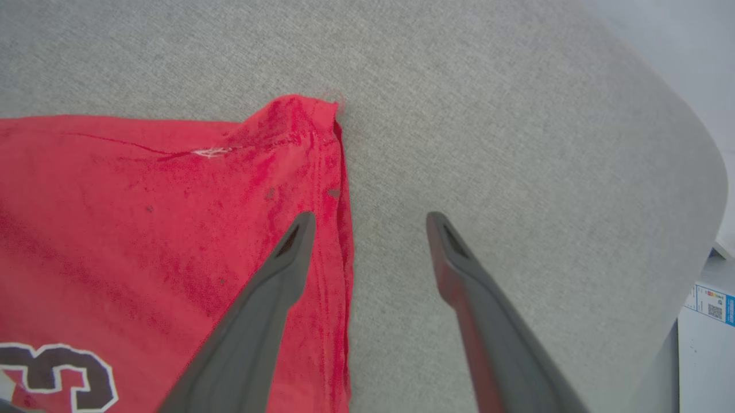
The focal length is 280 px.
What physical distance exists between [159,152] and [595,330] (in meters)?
0.34

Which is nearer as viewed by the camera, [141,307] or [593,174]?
[141,307]

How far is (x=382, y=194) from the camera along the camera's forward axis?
0.604 feet

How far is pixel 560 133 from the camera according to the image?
206 millimetres

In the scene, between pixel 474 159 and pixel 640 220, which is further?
pixel 640 220

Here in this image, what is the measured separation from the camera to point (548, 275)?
209 mm

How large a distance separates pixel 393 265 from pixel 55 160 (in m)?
0.21

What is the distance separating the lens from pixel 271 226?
17.2cm

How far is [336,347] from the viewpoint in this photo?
0.19 meters

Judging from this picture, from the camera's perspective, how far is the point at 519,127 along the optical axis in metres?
0.20

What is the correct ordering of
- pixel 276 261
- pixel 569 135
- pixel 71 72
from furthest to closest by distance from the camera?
pixel 569 135
pixel 71 72
pixel 276 261

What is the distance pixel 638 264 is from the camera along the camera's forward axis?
0.23m

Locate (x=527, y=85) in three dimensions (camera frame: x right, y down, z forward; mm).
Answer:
(117, -84, 200)

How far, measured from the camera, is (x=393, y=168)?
18.4cm

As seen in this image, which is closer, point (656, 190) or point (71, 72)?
point (71, 72)

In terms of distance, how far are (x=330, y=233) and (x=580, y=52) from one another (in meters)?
0.23

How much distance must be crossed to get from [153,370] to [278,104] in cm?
17.5

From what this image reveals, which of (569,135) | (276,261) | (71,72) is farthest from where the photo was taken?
(569,135)

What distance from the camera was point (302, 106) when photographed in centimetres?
16.7

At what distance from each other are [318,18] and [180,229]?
156mm

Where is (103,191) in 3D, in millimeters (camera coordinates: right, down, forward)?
(-152, -6, 157)

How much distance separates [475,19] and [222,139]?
0.614 ft

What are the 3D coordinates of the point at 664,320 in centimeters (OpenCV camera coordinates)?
(27.6, 11.0, 24.2)
